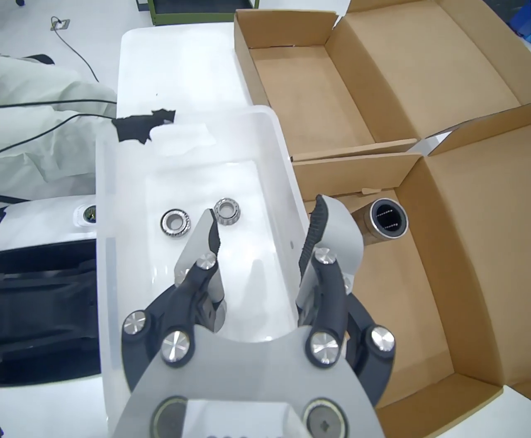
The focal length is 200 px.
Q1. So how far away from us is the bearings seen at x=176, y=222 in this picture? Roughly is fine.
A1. Roughly 269 mm

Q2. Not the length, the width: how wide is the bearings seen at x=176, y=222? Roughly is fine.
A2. Roughly 37 mm

